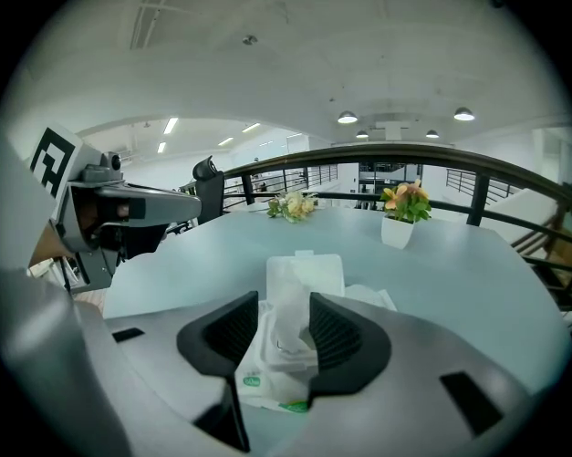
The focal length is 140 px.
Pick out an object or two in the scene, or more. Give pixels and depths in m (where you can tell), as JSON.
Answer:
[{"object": "white wipe", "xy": [287, 312], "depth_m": 0.121}, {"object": "wet wipe pack", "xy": [272, 385]}]

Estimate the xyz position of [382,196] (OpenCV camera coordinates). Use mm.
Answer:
(214, -70, 264)

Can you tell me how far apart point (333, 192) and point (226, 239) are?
0.56 m

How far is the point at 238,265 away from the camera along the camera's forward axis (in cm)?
27.8

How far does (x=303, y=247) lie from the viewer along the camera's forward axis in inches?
12.37

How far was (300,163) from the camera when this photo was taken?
2.288 ft

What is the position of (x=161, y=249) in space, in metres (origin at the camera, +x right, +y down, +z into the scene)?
(-0.449, 0.076, 0.393)

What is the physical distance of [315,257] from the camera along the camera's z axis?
0.500ft

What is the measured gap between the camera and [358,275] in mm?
209

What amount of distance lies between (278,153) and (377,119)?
3.90 meters

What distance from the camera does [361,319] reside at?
6.1cm

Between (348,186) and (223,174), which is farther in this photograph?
(348,186)

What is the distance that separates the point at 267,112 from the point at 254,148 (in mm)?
2243

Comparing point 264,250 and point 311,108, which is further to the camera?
point 311,108

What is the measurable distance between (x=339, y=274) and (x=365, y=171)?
22.718 ft

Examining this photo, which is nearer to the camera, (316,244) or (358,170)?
(316,244)

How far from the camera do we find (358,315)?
0.07 meters

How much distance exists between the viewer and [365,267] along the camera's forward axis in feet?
0.73
